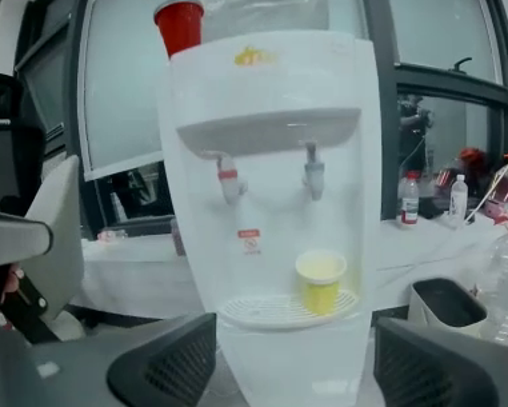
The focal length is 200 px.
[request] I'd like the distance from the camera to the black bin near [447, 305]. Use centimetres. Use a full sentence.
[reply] The black bin near [447, 305] has a depth from the camera of 46.9 cm.
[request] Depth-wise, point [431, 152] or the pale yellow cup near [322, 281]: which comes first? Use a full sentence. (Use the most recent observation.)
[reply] Between point [431, 152] and the pale yellow cup near [322, 281], the one more in the foreground is the pale yellow cup near [322, 281].
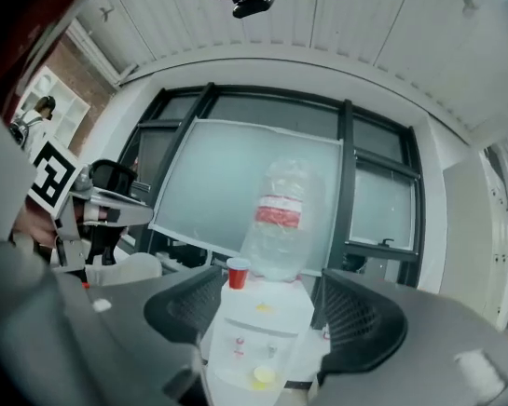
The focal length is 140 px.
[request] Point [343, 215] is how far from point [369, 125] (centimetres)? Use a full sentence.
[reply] Point [369, 125] and point [343, 215] are 128.3 cm apart.
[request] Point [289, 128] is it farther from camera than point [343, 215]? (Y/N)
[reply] Y.
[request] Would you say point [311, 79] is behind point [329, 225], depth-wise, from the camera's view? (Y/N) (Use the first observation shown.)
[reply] N.
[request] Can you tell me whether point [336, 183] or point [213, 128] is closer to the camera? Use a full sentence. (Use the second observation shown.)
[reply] Of the two, point [336, 183] and point [213, 128], the one nearest the camera is point [336, 183].
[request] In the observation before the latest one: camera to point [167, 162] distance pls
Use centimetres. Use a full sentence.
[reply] The estimated depth of point [167, 162] from the camera is 27.9 cm.
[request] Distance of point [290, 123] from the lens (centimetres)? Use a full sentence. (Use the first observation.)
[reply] The distance from the camera to point [290, 123] is 26.3 cm.
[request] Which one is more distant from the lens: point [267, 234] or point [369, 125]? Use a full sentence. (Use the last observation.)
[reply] Of point [267, 234] and point [369, 125], the more remote from the camera is point [369, 125].
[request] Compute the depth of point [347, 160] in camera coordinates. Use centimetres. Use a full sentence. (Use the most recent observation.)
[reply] The camera is separated from point [347, 160] by 101.6 cm.
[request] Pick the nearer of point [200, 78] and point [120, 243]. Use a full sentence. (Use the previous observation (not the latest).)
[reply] Between point [200, 78] and point [120, 243], the lens is nearest to point [200, 78].
